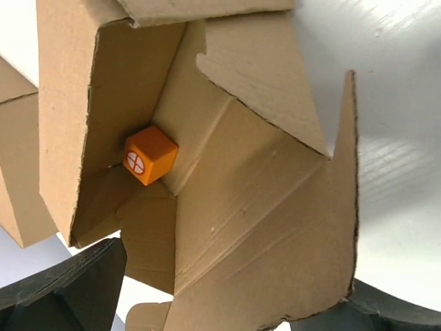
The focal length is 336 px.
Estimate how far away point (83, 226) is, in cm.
24.7
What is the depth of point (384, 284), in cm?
21.2
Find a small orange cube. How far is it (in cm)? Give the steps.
Pixel: (149, 155)
Edge pixels: (130, 136), (167, 171)
Size in pixels = √((167 - 130)² + (171 - 136)²) = 51 px
Actual size ≈ 3.9 cm
Distance from the camera = focal length · actual size / size in pixels = 336 · 3.9 / 51 = 25.7 cm
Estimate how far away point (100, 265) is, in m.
0.120
